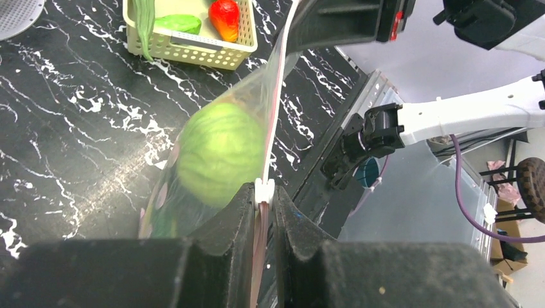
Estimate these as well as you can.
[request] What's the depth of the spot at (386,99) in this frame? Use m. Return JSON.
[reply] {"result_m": 0.760}
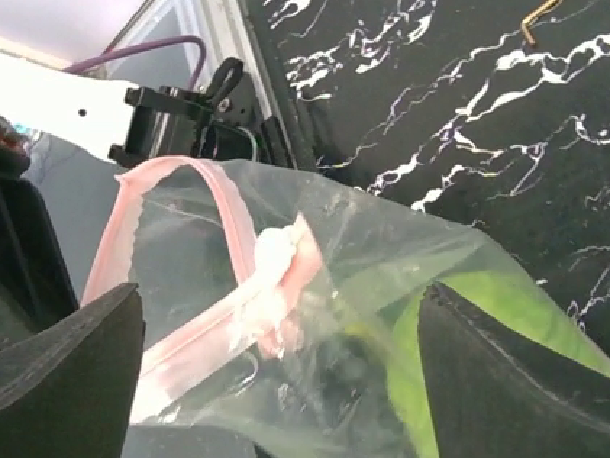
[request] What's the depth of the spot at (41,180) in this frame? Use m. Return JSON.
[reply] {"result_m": 0.922}
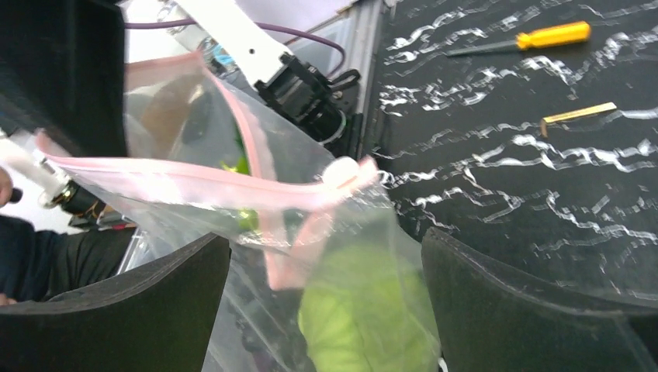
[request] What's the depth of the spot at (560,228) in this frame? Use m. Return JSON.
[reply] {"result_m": 0.298}
